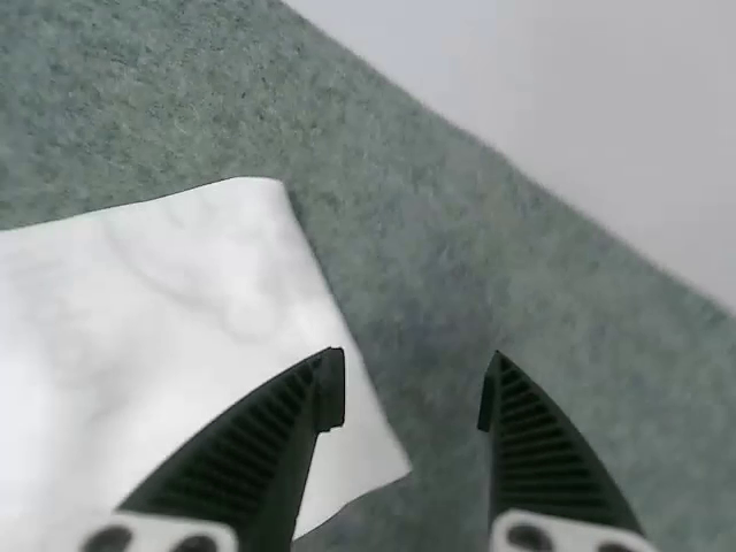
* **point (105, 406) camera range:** 208 millimetres
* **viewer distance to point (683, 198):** 344 millimetres
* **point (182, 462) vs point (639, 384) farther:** point (639, 384)
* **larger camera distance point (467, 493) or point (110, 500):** point (467, 493)
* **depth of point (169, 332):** 226 millimetres
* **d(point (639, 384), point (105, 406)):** 305 millimetres
